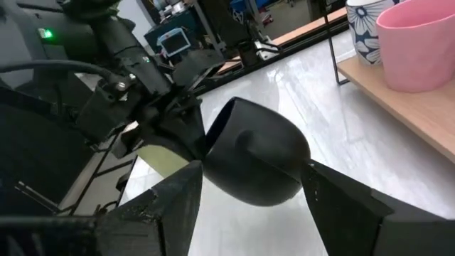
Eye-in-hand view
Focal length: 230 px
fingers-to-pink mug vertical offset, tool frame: 2.4 inches up
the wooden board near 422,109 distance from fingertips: 11.4 inches
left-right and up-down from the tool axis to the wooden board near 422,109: 9.0 inches right, 0.8 inches down
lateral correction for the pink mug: Right
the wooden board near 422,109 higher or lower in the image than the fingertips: Higher
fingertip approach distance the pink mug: 7.2 inches
